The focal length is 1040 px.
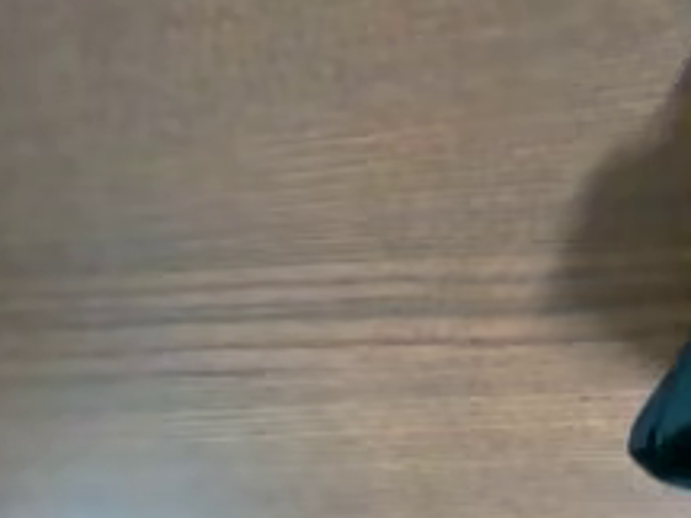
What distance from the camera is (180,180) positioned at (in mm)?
339

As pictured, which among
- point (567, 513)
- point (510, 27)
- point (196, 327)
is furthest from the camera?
point (196, 327)

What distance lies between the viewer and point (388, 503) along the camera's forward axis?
13.50 inches

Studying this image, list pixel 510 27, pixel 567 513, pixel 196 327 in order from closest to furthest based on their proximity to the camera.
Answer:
pixel 510 27
pixel 567 513
pixel 196 327

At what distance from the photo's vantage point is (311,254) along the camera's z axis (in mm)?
332

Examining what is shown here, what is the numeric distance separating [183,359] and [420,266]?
0.090 m

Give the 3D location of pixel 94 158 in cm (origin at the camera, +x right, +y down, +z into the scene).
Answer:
(-8.3, -3.3, 34.7)

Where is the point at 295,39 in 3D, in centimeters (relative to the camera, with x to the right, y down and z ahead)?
(-1.5, -6.6, 31.9)

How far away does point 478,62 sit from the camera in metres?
0.305

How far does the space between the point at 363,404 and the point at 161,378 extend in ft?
0.236

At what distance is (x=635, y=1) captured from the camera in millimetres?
289

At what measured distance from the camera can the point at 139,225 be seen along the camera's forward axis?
0.347 meters

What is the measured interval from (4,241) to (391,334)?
0.141 meters

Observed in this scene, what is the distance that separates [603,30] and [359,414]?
141mm

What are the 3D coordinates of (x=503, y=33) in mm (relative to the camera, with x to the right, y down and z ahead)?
(46, -65, 301)

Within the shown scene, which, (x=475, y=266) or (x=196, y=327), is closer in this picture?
(x=475, y=266)

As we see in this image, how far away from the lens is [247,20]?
0.322 metres

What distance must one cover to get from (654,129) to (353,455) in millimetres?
141

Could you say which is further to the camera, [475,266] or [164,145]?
[164,145]

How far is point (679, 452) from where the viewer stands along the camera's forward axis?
0.265 m

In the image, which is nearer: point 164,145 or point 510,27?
point 510,27

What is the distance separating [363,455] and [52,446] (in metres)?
0.118

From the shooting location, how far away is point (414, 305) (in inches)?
12.84
